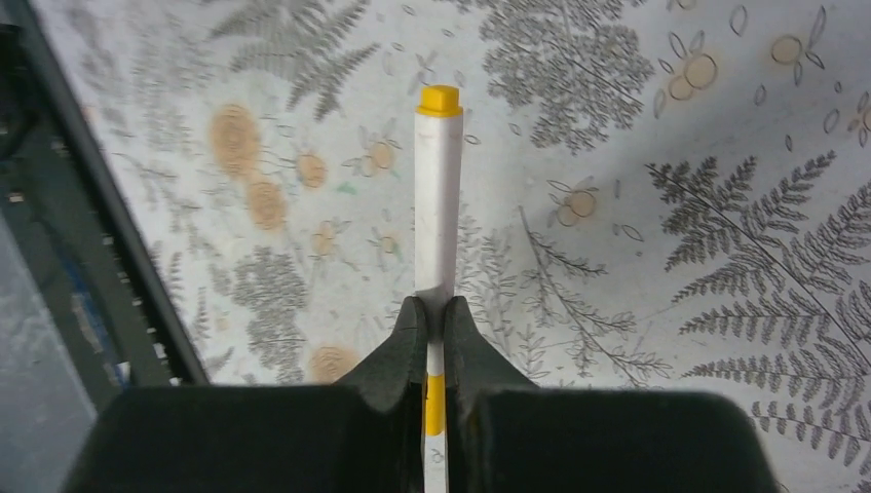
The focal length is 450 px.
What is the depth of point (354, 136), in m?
0.216
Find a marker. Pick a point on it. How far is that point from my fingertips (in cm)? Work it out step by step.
Where the fingertips would meet: at (437, 306), depth ≈ 14.9 cm
Marker: at (440, 112), depth ≈ 11.5 cm
Forward = object depth − fingertip depth = 11.5 − 14.9 = -3.4 cm
Right of the fingertips ≈ 0.1 cm
Down from the fingertips ≈ -5.4 cm
Straight-line distance = √(forward² + right² + down²) = √((-3.4)² + 0.1² + (-5.4)²) = 6.4 cm
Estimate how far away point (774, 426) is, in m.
0.164
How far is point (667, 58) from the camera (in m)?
0.156
